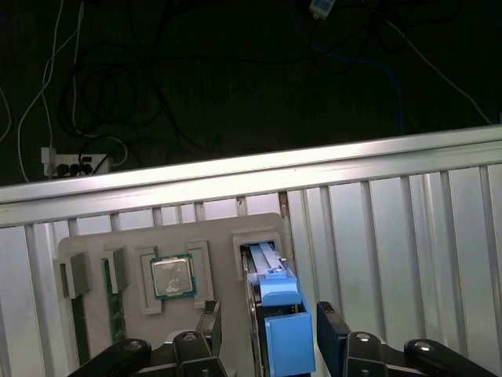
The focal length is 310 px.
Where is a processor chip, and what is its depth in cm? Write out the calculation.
Location: (171, 271)
Endpoints: (170, 256), (176, 297)
Size in pixels = √((176 - 170)² + (297 - 256)²) = 41 px
Real size ≈ 3.6 cm
Distance from the camera = focal length · real size / size in pixels = 310 · 3.6 / 41 = 27.2 cm
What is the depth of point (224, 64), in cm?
111.7
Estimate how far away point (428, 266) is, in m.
0.302
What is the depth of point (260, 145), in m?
1.125
